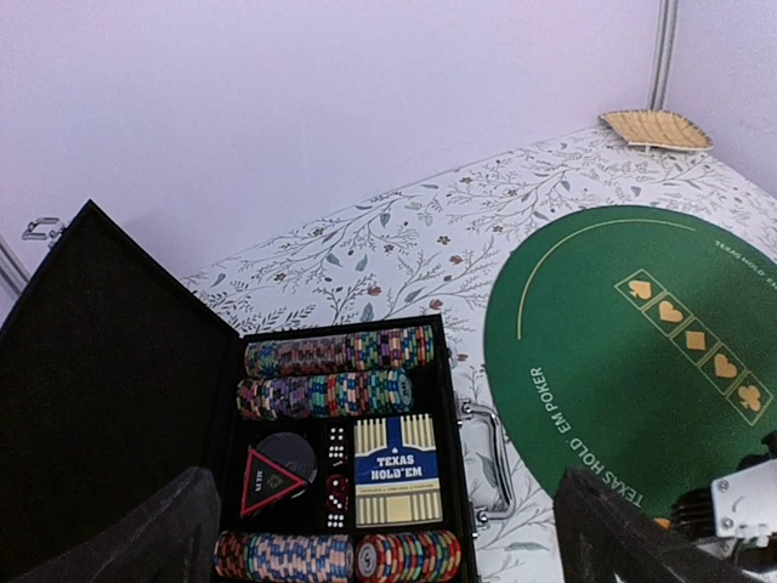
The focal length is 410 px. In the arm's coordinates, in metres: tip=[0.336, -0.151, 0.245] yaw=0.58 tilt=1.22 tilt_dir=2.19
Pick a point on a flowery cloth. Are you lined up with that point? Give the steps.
Flowery cloth: at (417, 249)
Spot straight below the gripper: (420, 568)
Offset right in the image ≈ 0.012 m
Offset up in the image ≈ 0.364 m
Image right, in the arm's axes = (cos(yaw), sin(yaw)) = (cos(0.58), sin(0.58)) = (0.836, 0.548)
Image up, in the arm's axes = (-sin(yaw), cos(yaw)) = (-0.548, 0.836)
Move = offset right × image right + offset up × image up = 0.012 × (0.836, 0.548) + 0.364 × (-0.548, 0.836) = (-0.189, 0.311) m
New position = tip + move = (0.336, -0.151) + (-0.189, 0.311) = (0.147, 0.160) m
Length of the move = √((-0.189)² + 0.311²) = 0.364 m
Lined up (within 0.02 m)? 0.364 ≥ 0.02, so no
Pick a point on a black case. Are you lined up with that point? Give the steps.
Black case: at (123, 371)
Spot straight below the gripper: (420, 568)
Offset right in the image ≈ -0.218 m
Offset up in the image ≈ 0.115 m
Image right, in the arm's axes = (cos(yaw), sin(yaw)) = (cos(0.58), sin(0.58)) = (0.836, 0.548)
Image up, in the arm's axes = (-sin(yaw), cos(yaw)) = (-0.548, 0.836)
Move = offset right × image right + offset up × image up = -0.218 × (0.836, 0.548) + 0.115 × (-0.548, 0.836) = (-0.245, -0.023) m
New position = tip + move = (0.336, -0.151) + (-0.245, -0.023) = (0.091, -0.174) m
Length of the move = √((-0.245)² + (-0.023)²) = 0.246 m
Lined up (within 0.02 m)? 0.246 ≥ 0.02, so no
